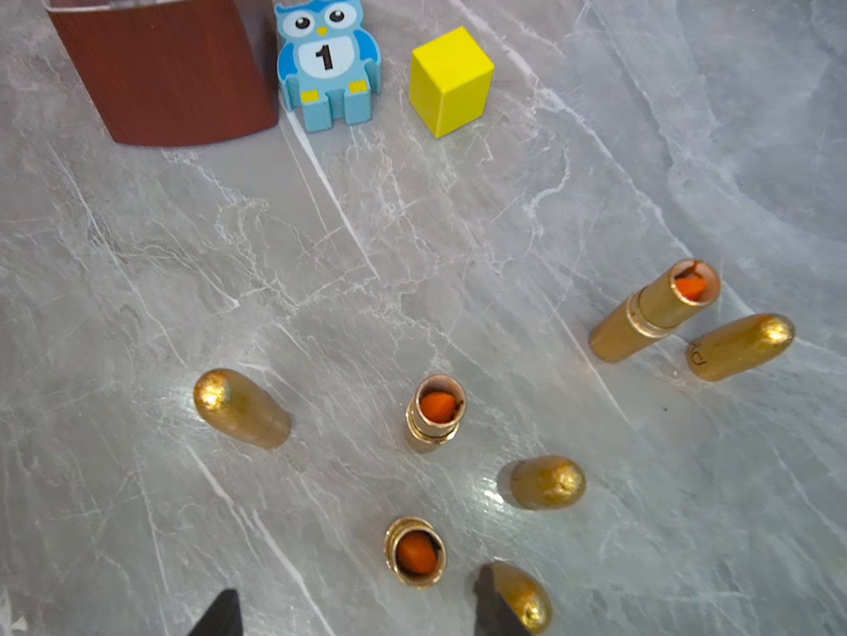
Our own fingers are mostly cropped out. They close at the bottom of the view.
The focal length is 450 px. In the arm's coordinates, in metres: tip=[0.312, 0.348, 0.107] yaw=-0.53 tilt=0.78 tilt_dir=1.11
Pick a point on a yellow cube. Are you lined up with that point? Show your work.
Yellow cube: at (450, 81)
Spot straight below the gripper: (376, 567)
Error right in the image ≈ 0.036 m
Error up in the image ≈ 0.201 m
Image right, in the arm's axes = (cos(yaw), sin(yaw)) = (cos(-0.53), sin(-0.53)) = (0.863, -0.506)
Image up, in the arm's axes = (-sin(yaw), cos(yaw)) = (0.506, 0.863)
Move = error right × image right + error up × image up = 0.036 × (0.863, -0.506) + 0.201 × (0.506, 0.863) = (0.133, 0.155) m
Target = tip + move = (0.312, 0.348) + (0.133, 0.155) = (0.445, 0.503) m
Distance to move = √(0.133² + 0.155²) = 0.204 m
Lined up (within 0.02 m)? 0.204 ≥ 0.02, so no
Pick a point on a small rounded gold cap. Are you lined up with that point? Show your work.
Small rounded gold cap: at (547, 480)
Spot straight below the gripper: (376, 567)
Error right in the image ≈ 0.061 m
Error up in the image ≈ 0.030 m
Image right, in the arm's axes = (cos(yaw), sin(yaw)) = (cos(-0.53), sin(-0.53)) = (0.863, -0.506)
Image up, in the arm's axes = (-sin(yaw), cos(yaw)) = (0.506, 0.863)
Move = error right × image right + error up × image up = 0.061 × (0.863, -0.506) + 0.030 × (0.506, 0.863) = (0.068, -0.005) m
Target = tip + move = (0.312, 0.348) + (0.068, -0.005) = (0.380, 0.343) m
Distance to move = √(0.068² + (-0.005)²) = 0.068 m
Lined up (within 0.02 m)? 0.068 ≥ 0.02, so no
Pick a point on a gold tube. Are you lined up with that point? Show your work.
Gold tube: at (237, 408)
Spot straight below the gripper: (376, 567)
Error right in the image ≈ -0.040 m
Error up in the image ≈ 0.047 m
Image right, in the arm's axes = (cos(yaw), sin(yaw)) = (cos(-0.53), sin(-0.53)) = (0.863, -0.506)
Image up, in the arm's axes = (-sin(yaw), cos(yaw)) = (0.506, 0.863)
Move = error right × image right + error up × image up = -0.040 × (0.863, -0.506) + 0.047 × (0.506, 0.863) = (-0.011, 0.061) m
Target = tip + move = (0.312, 0.348) + (-0.011, 0.061) = (0.301, 0.409) m
Distance to move = √((-0.011)² + 0.061²) = 0.062 m
Lined up (within 0.02 m)? 0.062 ≥ 0.02, so no
